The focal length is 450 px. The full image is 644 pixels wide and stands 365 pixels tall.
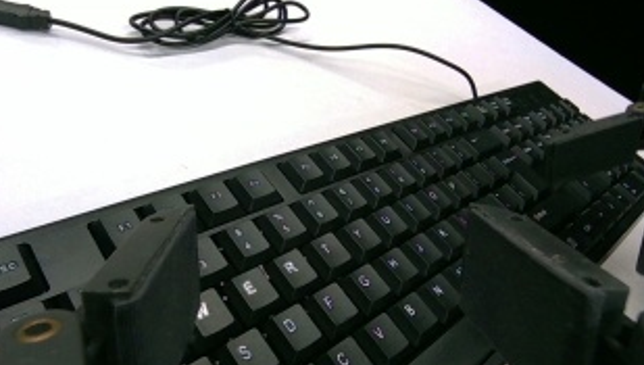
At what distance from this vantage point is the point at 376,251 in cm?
19.2

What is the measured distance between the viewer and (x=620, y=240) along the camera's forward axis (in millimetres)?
285

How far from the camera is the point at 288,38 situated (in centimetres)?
34.0

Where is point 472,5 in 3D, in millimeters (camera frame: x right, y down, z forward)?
(179, -212, 564)

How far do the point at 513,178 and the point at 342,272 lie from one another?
0.469 ft

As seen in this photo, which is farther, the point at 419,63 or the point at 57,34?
the point at 419,63

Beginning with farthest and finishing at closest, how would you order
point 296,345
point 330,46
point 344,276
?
point 330,46 → point 344,276 → point 296,345

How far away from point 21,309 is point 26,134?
10.0cm

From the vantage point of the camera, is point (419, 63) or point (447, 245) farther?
point (419, 63)

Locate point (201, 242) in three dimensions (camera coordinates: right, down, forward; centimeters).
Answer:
(-4.3, 2.2, 15.9)

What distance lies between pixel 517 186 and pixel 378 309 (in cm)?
13.8

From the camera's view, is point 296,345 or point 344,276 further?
point 344,276

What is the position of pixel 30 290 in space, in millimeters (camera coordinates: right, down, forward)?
(-87, 32, 128)

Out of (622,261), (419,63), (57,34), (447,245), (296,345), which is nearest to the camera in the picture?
(296,345)

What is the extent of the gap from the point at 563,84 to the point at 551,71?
23mm

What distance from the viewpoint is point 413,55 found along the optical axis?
393 mm

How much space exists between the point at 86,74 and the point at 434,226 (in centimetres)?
19.4

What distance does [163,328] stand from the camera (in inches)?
3.16

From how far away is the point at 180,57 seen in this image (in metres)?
0.28

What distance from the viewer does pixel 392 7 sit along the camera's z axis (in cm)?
46.1

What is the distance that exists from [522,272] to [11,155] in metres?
0.20

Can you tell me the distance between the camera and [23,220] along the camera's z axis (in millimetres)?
163

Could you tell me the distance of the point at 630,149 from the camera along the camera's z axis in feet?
0.69
